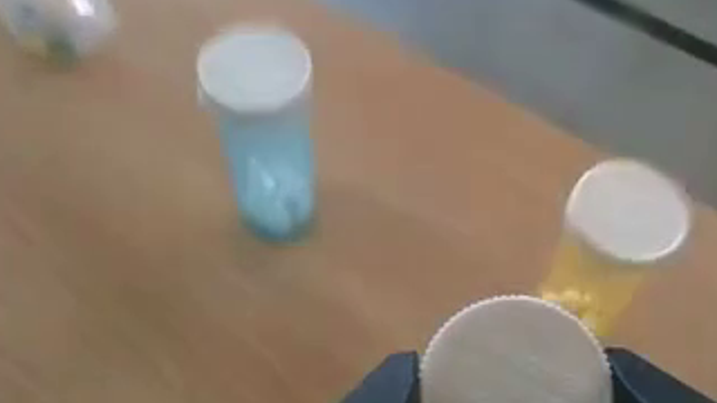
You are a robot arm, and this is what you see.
will need to grip the light blue bottle seen at 252,63, how wide is it
A. 0.2 in
B. 0.4 in
C. 0.8 in
D. 1.8 in
C
which is deeper the white cap seen at 516,386 or the light blue bottle seen at 252,63
A. the light blue bottle
B. the white cap
A
Give the 3D distance separating the light blue bottle seen at 252,63 and the white cap seen at 516,386.
A. 2.8 in
B. 4.3 in
C. 6.5 in
D. 1.9 in
B
